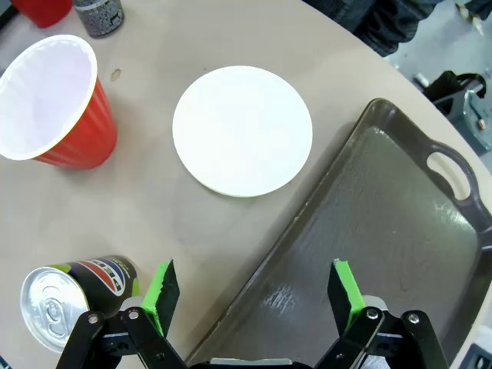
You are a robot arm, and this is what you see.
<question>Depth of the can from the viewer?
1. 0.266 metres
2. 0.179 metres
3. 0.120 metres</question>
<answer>3</answer>
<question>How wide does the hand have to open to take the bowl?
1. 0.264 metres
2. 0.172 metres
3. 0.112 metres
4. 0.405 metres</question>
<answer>3</answer>
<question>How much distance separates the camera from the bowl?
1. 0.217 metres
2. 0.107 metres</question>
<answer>1</answer>
